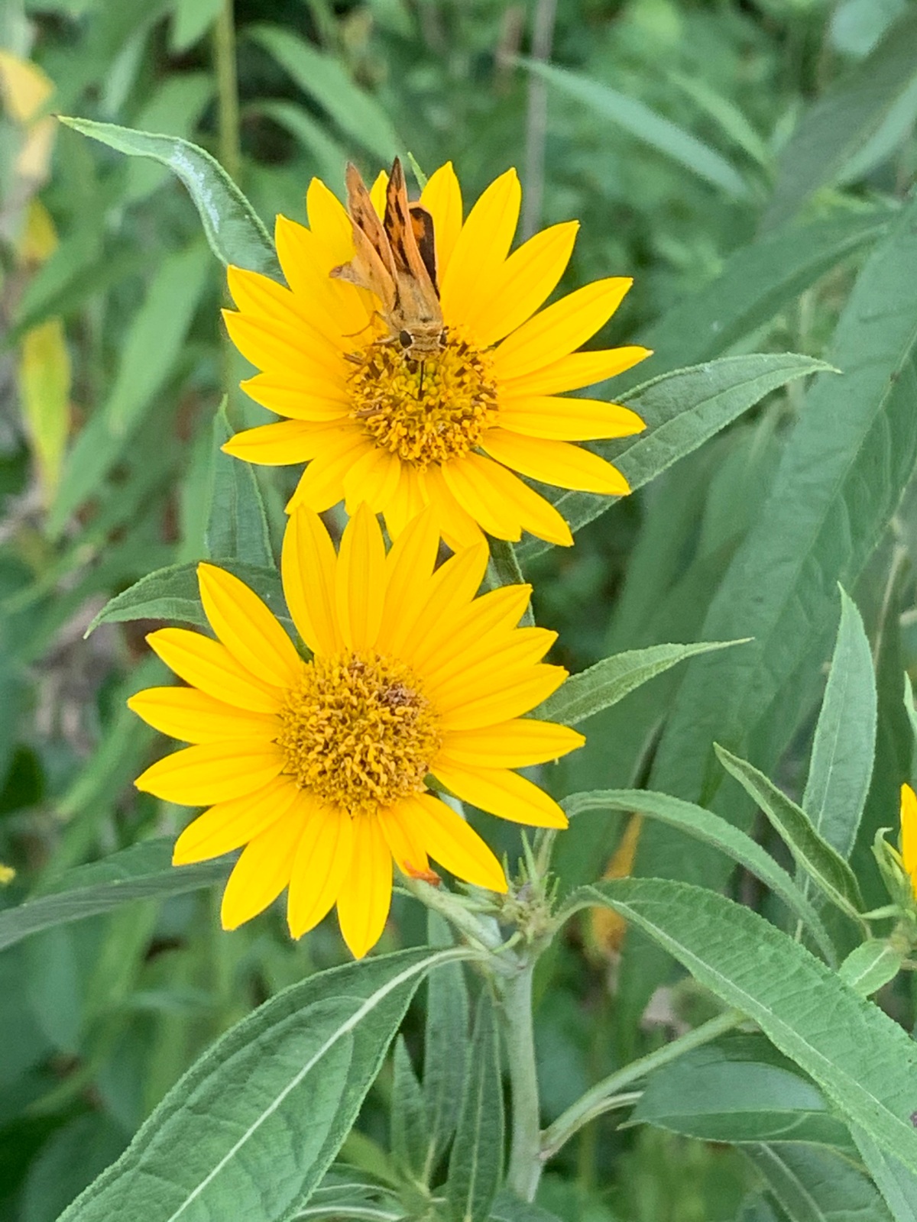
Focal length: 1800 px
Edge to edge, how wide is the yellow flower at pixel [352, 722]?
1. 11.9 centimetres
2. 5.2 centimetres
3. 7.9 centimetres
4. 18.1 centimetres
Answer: 2.
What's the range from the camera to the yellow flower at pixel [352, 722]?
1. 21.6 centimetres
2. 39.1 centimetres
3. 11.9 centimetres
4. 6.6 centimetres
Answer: 1.
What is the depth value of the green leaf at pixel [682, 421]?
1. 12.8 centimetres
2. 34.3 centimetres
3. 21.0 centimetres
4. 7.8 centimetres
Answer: 3.
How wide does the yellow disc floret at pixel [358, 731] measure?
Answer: 1.9 centimetres.
